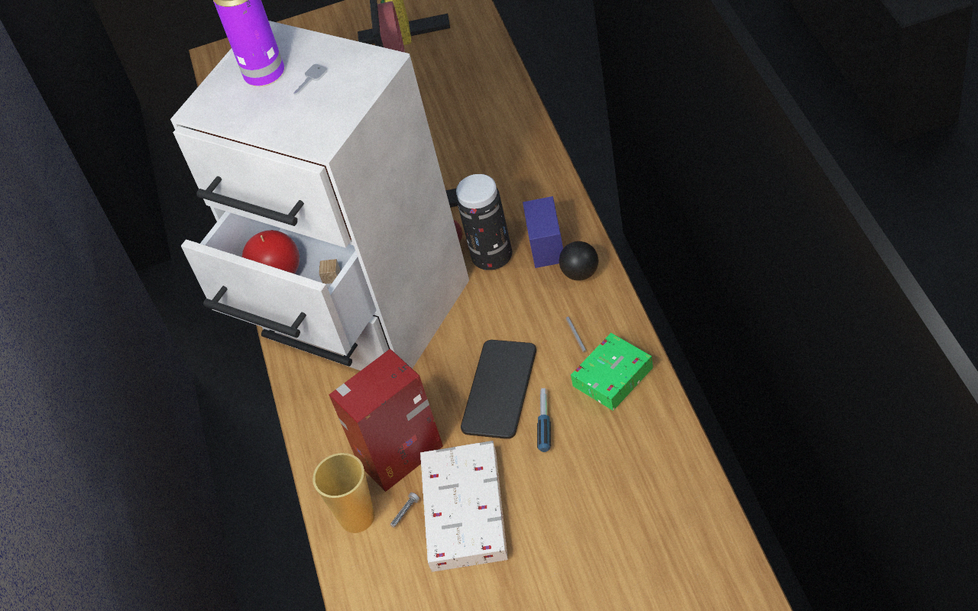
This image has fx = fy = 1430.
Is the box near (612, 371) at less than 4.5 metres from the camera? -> yes
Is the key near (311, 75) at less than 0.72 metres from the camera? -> no
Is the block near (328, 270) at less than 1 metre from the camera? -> no
